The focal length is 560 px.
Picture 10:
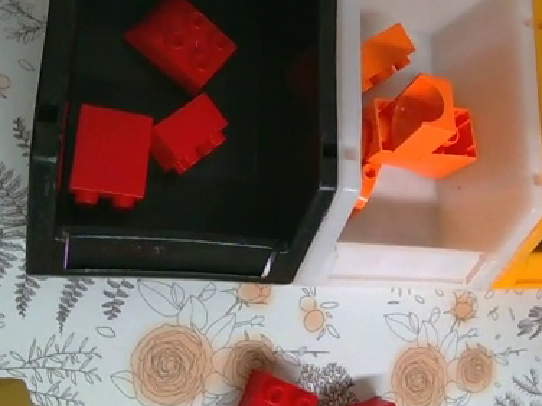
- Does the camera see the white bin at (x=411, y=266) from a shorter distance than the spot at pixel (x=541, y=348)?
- Yes
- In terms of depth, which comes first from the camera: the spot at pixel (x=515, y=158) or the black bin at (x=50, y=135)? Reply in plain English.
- That's the black bin at (x=50, y=135).
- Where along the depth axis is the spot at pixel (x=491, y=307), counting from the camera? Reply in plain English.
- Roughly 35.6 centimeters from the viewpoint.
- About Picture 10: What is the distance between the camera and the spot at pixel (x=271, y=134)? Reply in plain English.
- Somewhere near 29.2 centimeters.
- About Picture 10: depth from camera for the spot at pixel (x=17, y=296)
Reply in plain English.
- 26.2 centimeters or so.
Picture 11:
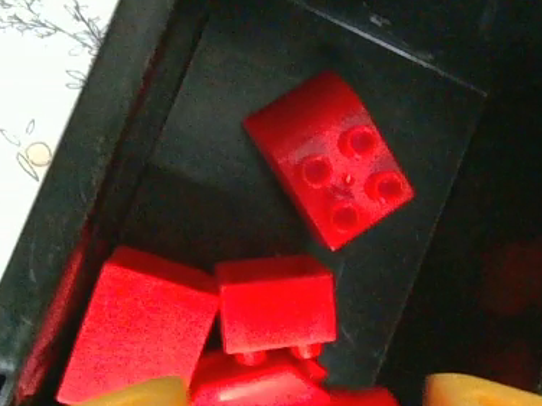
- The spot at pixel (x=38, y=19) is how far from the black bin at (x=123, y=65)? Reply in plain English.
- It comes to 8.9 centimeters.
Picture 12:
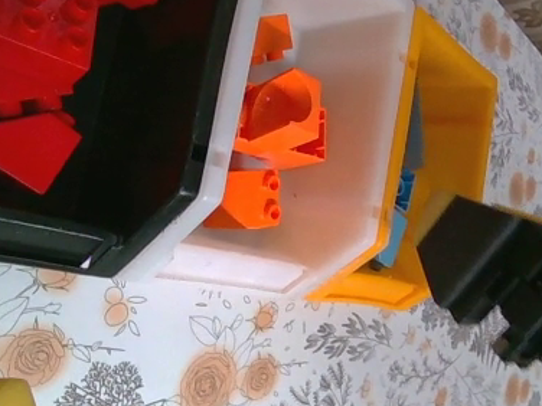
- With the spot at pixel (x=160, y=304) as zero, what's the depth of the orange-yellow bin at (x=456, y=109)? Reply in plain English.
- It's 10.0 centimeters farther away.
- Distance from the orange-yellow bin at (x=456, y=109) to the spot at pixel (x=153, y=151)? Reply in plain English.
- It's about 25.6 centimeters.
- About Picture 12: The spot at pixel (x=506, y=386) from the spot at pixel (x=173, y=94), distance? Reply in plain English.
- 57.4 centimeters or so.
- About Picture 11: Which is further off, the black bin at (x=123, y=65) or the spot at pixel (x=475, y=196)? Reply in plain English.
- The spot at pixel (x=475, y=196) is the farther one.
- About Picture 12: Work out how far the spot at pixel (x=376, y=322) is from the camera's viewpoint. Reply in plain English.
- The camera is 44.4 centimeters from the spot at pixel (x=376, y=322).
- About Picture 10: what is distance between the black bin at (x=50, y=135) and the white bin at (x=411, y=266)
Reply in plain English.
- Roughly 18.4 centimeters in a straight line.
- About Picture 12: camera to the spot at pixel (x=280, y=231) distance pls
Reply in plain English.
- The camera is 33.7 centimeters from the spot at pixel (x=280, y=231).
